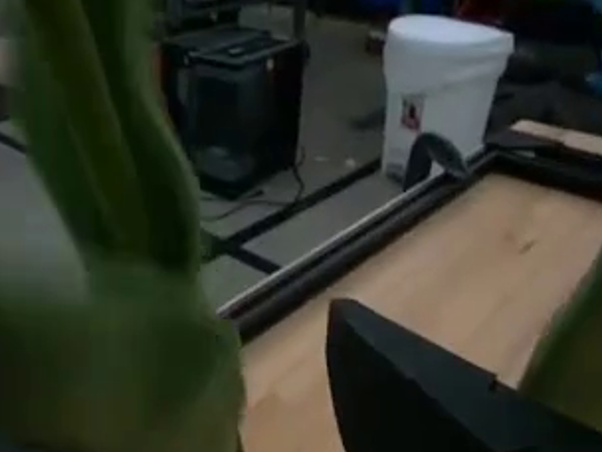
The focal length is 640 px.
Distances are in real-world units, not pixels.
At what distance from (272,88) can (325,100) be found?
3.710ft

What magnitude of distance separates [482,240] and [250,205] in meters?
1.89

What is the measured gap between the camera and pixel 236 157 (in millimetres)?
2478

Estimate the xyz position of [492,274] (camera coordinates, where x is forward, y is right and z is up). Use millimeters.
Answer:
(520, 142, -37)

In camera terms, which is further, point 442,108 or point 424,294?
point 442,108

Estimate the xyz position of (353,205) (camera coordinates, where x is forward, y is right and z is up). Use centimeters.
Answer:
(247.9, 18.5, 7.8)

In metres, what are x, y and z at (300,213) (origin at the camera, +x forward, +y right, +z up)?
(2.386, -0.012, 0.047)

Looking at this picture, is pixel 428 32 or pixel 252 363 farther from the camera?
pixel 428 32

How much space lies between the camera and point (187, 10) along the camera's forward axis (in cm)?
349.9

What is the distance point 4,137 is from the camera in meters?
2.81

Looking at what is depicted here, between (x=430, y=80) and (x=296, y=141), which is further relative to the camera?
(x=296, y=141)

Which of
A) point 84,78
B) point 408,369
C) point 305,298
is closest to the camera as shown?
point 84,78

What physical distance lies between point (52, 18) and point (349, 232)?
482mm

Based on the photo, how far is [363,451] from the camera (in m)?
0.09

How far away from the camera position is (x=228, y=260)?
2.07 metres

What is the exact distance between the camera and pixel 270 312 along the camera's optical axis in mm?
438

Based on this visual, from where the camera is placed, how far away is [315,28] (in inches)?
191.97

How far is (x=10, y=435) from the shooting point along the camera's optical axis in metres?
0.06

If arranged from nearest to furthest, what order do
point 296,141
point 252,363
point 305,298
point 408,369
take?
point 408,369 → point 252,363 → point 305,298 → point 296,141

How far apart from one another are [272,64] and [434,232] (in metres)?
1.91

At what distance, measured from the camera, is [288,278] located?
0.47 m

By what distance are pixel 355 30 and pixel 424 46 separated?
2.73 metres

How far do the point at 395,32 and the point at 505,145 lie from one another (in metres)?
1.81
